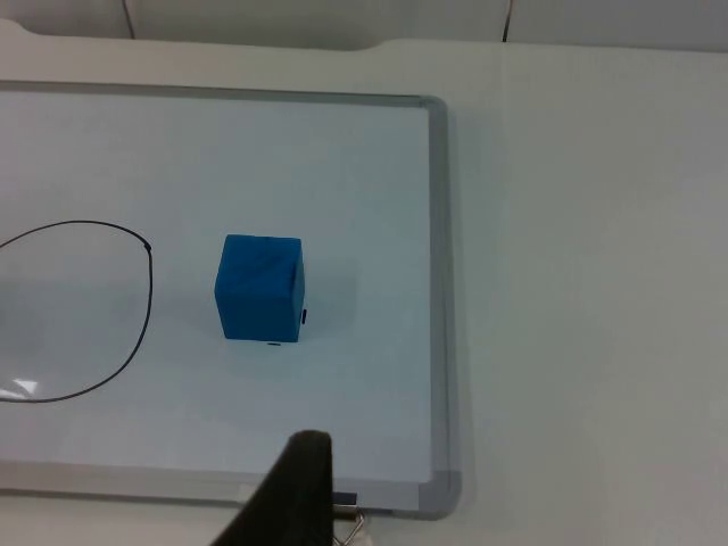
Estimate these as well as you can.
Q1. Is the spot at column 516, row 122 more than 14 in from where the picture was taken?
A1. Yes

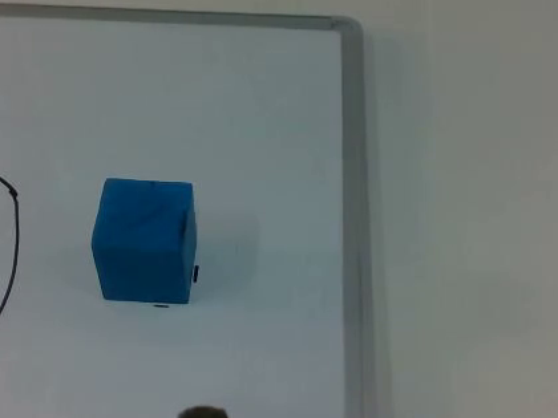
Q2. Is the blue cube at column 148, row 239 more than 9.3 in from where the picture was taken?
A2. Yes

